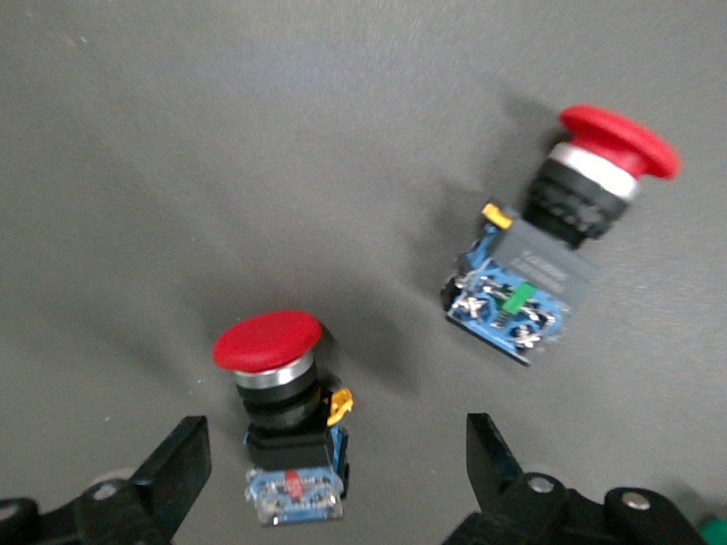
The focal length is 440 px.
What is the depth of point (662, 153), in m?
0.124
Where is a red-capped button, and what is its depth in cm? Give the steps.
Location: (266, 341)
Endpoints: (213, 355), (320, 328)
Apparent span = √((320 − 213)² + (355 − 328)²) = 110 px
Physical span ≈ 3.7 cm
Depth = focal length × physical span ÷ apparent span = 440 × 3.7 ÷ 110 = 14.8 cm
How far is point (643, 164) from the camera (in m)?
0.131
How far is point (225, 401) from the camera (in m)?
0.185
